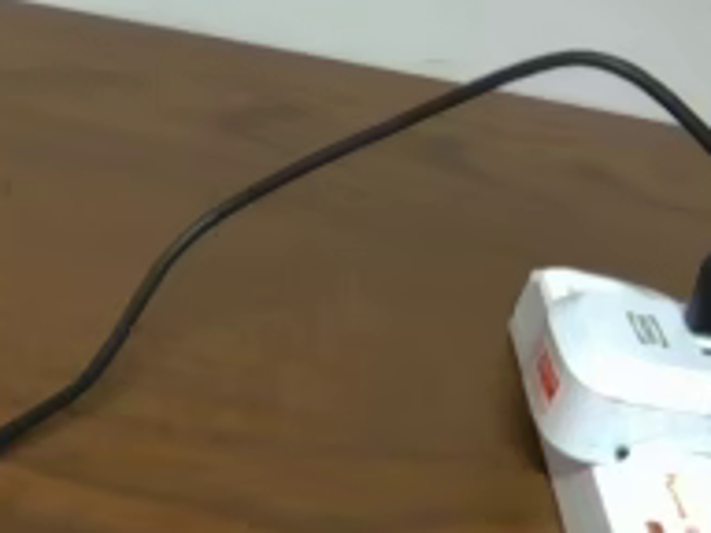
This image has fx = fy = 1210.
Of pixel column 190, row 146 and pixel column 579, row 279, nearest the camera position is pixel column 579, row 279.
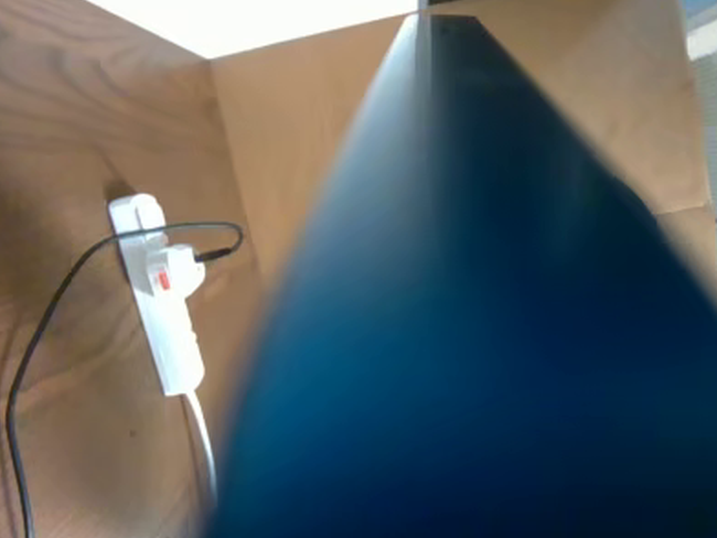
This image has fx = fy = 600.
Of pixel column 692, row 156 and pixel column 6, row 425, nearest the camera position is pixel column 6, row 425.
